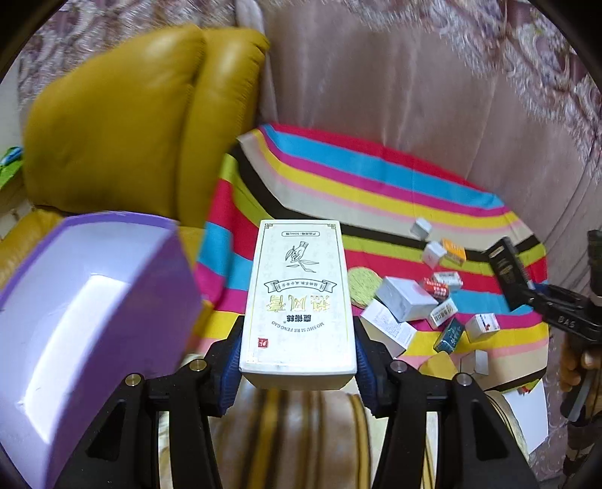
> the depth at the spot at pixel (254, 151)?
Roughly 39.5 centimeters
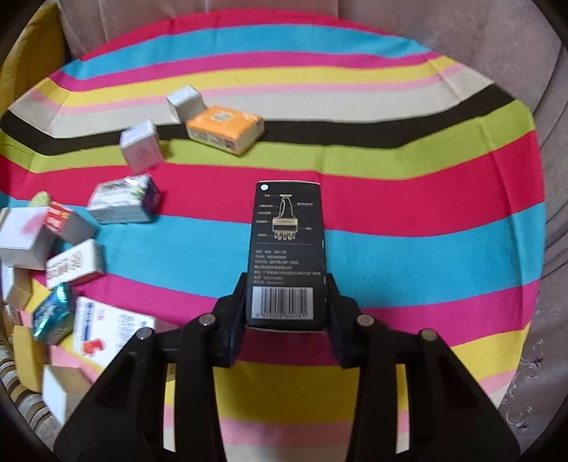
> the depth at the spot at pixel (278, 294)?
Roughly 9.6 centimeters
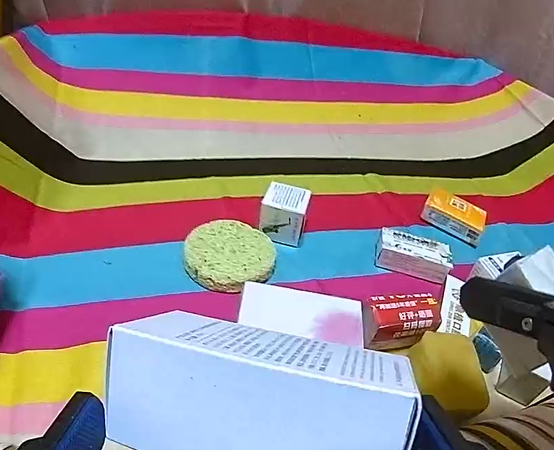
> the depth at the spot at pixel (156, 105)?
Roughly 53.5 centimeters
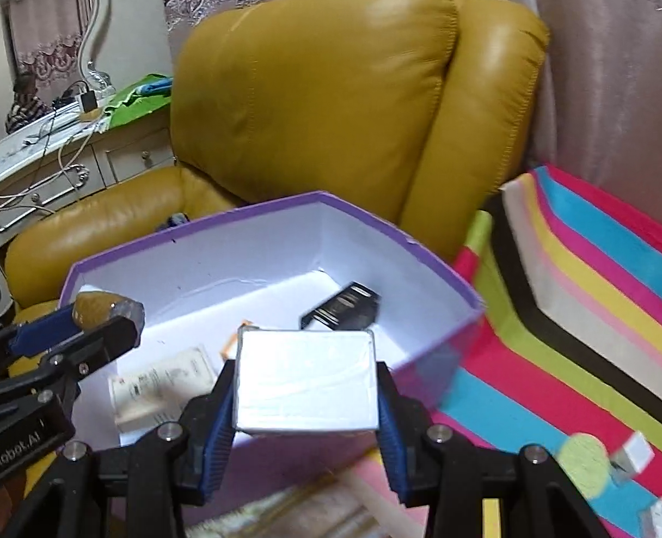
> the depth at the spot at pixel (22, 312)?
Roughly 53.7 centimeters
